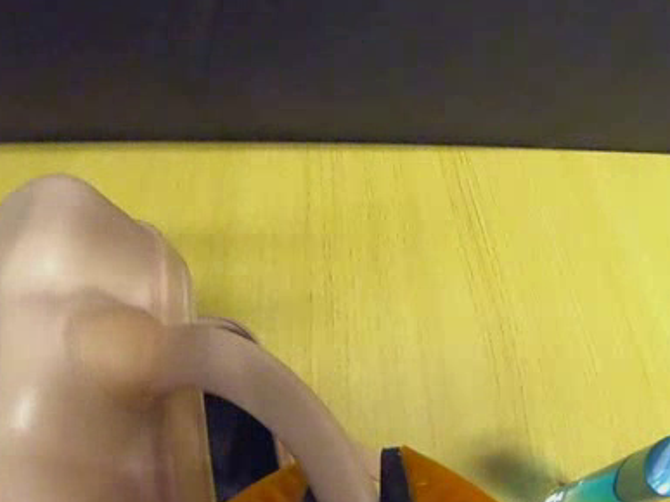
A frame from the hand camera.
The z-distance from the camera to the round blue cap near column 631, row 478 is 22.4 cm.
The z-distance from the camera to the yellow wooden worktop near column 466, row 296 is 43.7 cm.
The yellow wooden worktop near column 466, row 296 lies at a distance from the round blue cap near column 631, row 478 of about 23.3 cm.
